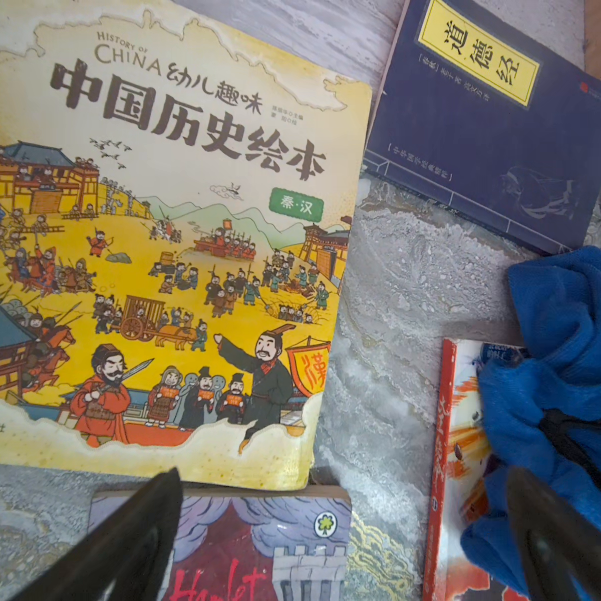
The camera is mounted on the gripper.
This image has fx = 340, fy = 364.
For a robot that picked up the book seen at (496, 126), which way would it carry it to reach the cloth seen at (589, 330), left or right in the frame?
right
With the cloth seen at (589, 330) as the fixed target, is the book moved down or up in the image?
down
